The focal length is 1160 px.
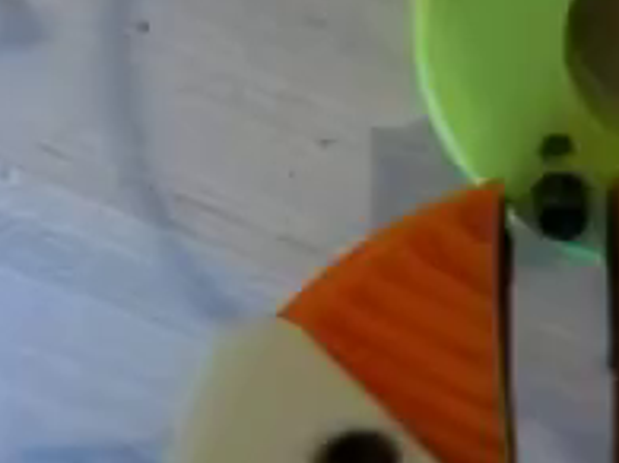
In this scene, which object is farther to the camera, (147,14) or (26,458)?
(26,458)

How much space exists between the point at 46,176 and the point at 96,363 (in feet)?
0.142

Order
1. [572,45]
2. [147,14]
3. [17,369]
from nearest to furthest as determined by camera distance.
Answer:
1. [572,45]
2. [147,14]
3. [17,369]

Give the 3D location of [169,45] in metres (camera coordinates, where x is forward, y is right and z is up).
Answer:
(0.221, -0.025, 0.034)

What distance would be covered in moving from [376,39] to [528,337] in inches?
2.72

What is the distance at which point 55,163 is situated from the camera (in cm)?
23.9

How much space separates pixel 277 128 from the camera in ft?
0.736

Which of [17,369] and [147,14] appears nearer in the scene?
[147,14]

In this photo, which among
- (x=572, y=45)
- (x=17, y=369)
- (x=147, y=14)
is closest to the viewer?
(x=572, y=45)

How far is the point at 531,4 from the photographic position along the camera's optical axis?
0.182 meters

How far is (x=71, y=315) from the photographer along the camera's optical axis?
256 millimetres

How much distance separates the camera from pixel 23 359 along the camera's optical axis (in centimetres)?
26.4

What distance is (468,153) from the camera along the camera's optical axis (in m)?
0.210

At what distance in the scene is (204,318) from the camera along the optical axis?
24.9cm

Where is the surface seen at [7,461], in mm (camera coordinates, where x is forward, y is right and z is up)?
(278, -64, -50)

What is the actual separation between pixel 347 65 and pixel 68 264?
74 mm

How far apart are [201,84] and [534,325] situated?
3.16 inches

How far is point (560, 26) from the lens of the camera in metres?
0.182

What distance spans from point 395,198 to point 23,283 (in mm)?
80

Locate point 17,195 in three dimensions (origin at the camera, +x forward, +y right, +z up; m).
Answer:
(0.244, -0.056, 0.008)

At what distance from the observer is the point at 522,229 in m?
0.225

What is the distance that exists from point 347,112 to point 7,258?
7.9 centimetres
